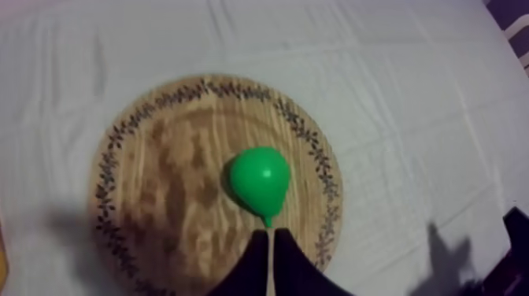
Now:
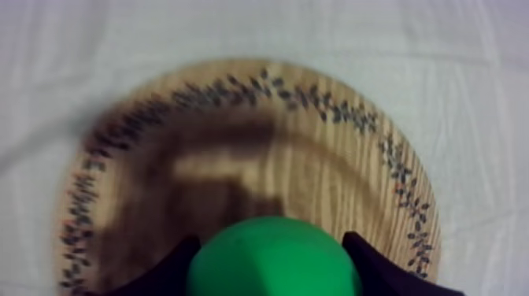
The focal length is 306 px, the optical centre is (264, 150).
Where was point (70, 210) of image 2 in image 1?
[101, 175]
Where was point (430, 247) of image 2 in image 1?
[328, 158]
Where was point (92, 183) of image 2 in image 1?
[114, 157]
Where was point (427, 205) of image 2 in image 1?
[316, 133]
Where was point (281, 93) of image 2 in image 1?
[213, 89]
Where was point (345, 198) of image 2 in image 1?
[262, 138]
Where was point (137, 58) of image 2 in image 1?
[129, 86]
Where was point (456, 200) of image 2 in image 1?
[342, 131]
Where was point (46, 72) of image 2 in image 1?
[71, 102]
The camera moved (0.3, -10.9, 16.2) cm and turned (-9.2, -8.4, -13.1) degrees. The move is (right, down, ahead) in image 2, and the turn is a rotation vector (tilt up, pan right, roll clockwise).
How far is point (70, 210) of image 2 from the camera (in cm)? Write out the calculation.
Same point in image 1: (101, 175)
Lens distortion: too large to triangulate
Depth ≈ 19.1 cm
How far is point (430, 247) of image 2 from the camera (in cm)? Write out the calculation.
Same point in image 1: (328, 158)
Lens distortion: too large to triangulate
Depth ≈ 22.4 cm
